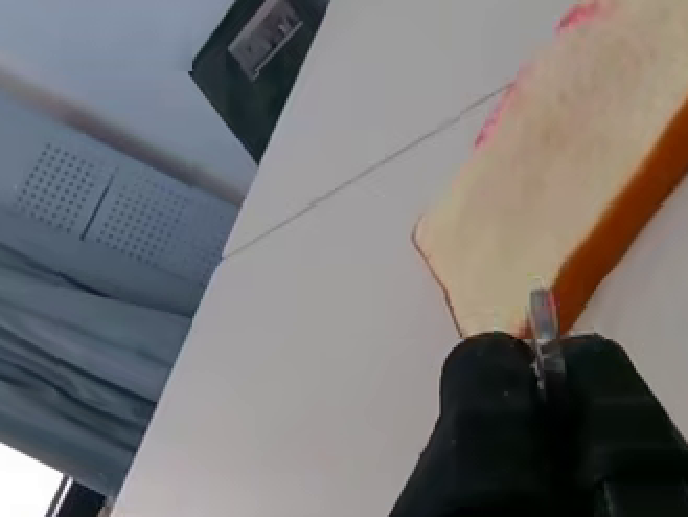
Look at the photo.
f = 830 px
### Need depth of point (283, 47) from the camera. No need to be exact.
100 cm

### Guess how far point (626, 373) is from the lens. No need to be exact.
8 cm

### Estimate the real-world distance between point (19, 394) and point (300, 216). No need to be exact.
95 cm

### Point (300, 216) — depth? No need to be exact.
52 cm

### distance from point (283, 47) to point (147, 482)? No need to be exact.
60 cm

